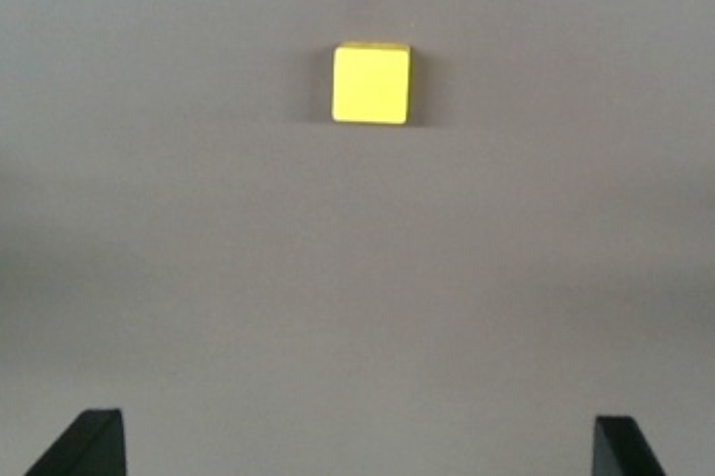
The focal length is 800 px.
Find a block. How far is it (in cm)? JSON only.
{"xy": [371, 85], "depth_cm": 53.5}
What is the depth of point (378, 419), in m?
0.64
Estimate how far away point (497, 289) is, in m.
0.61
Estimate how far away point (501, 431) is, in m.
0.64
